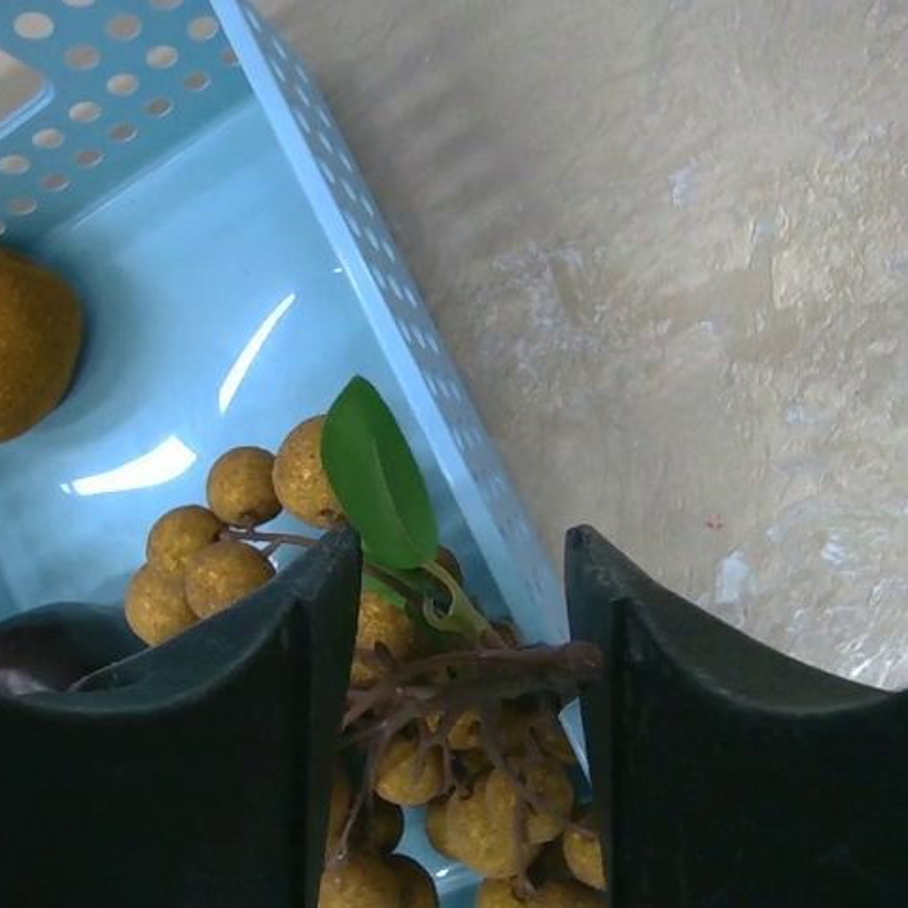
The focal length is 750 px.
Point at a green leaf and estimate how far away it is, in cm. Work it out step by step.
Pixel: (369, 462)
Edge pixels: (337, 399), (419, 563)
Size in the image = √((419 - 337)² + (563 - 399)²) = 183 px
Real size ≈ 3.8 cm
Depth = focal length × real size / size in the image = 750 × 3.8 / 183 = 15.6 cm
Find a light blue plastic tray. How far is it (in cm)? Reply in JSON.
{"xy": [193, 190], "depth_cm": 24.7}
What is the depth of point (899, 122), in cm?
20.1
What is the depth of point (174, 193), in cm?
24.9
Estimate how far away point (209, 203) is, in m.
0.25
